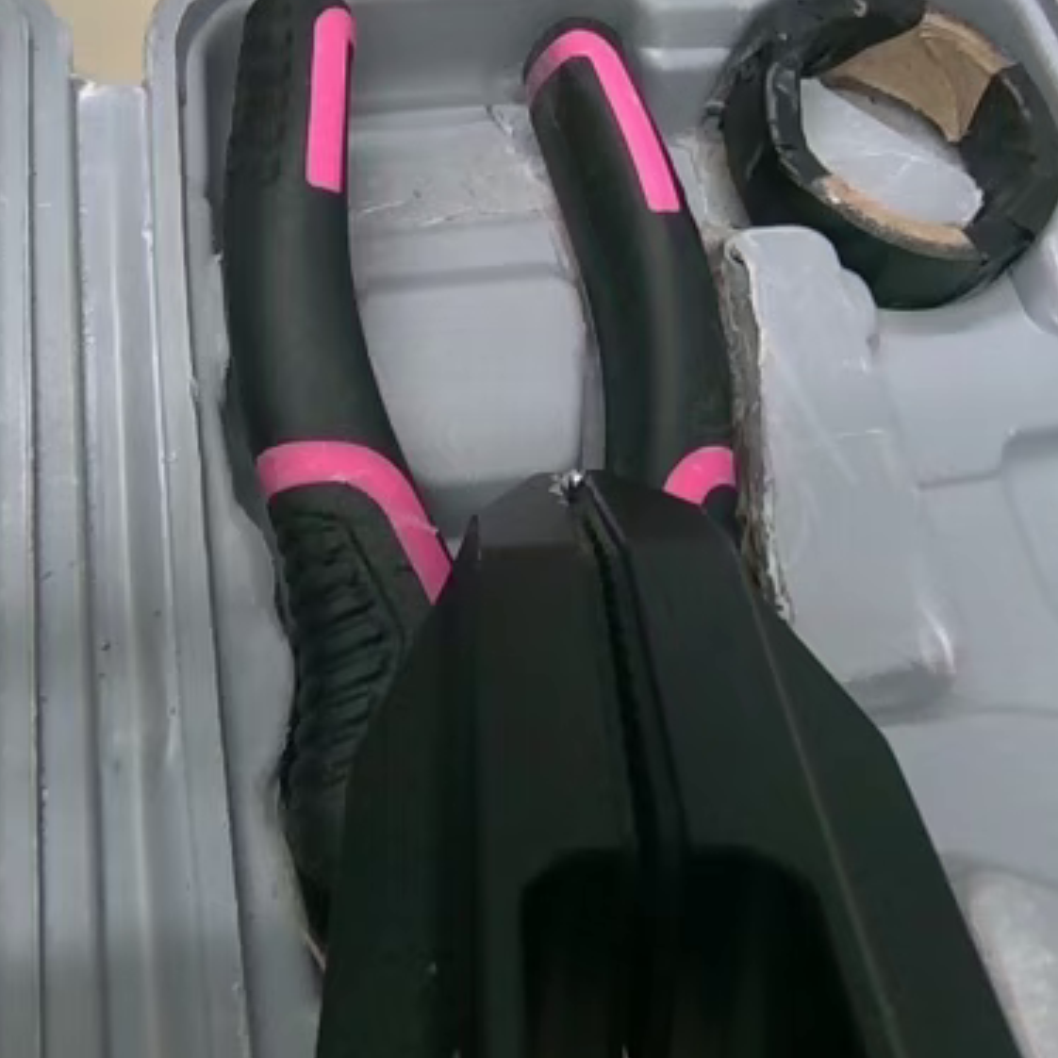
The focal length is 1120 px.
Q1. What's the grasp width for the tape roll?
1: 1.0 in 2: 3.1 in 3: 5.6 in 4: 1.7 in
A1. 4

